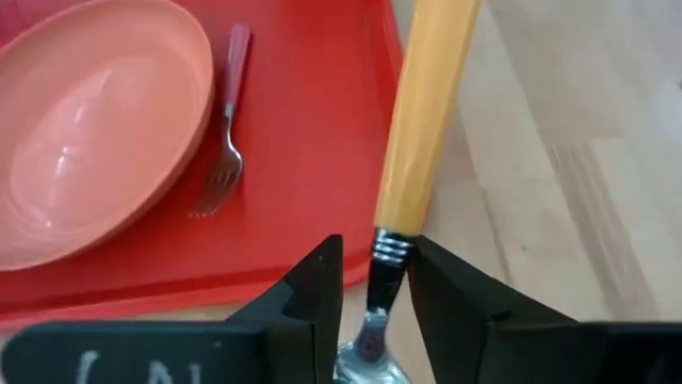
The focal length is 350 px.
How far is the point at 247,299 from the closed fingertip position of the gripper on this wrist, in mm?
119

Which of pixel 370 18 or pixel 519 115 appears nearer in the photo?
pixel 519 115

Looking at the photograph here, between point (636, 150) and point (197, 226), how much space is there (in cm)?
29.4

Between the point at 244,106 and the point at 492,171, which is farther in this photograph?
the point at 244,106

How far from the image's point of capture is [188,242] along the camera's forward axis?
0.788 feet

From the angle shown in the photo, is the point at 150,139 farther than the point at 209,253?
Yes

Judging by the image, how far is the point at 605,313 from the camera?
7.19 inches

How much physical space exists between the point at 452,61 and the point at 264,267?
7.01 inches

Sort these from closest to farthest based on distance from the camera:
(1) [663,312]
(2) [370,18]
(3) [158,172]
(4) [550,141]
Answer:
(1) [663,312], (4) [550,141], (3) [158,172], (2) [370,18]

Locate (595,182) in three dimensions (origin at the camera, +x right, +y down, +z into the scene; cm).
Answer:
(15.5, -0.8, 21.2)

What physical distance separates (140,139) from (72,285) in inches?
4.69

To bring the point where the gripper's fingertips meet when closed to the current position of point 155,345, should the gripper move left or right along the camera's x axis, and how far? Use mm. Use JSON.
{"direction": "left", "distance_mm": 30}

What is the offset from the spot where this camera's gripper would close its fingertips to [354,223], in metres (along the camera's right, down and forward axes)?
(-0.003, -0.001, 0.116)

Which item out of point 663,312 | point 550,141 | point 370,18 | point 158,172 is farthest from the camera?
point 370,18

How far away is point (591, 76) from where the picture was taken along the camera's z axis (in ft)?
0.793

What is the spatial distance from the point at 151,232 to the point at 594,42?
353 mm

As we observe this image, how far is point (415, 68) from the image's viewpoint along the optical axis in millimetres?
87

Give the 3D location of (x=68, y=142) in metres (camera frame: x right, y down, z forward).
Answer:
(-0.238, -0.046, 0.295)

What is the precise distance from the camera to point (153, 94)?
0.296 metres

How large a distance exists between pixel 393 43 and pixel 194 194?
185mm

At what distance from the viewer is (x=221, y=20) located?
13.02 inches

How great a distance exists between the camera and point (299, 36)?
304 mm

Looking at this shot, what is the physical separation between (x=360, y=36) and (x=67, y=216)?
0.274 metres

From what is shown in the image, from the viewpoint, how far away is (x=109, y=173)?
0.274 m

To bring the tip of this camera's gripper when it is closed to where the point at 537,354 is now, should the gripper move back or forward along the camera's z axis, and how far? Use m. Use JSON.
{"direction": "back", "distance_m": 0.063}

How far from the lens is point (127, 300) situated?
215mm

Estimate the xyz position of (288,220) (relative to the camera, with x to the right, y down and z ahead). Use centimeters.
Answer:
(-3.8, 1.7, 23.5)
